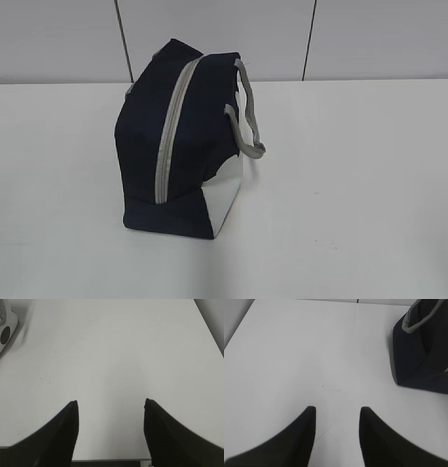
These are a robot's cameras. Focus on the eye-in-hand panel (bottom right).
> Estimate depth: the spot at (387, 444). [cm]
7.3
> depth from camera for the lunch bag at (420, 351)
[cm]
36.9
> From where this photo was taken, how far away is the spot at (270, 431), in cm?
35.6
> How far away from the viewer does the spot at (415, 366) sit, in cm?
37.6
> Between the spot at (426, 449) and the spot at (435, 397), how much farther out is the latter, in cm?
7.8
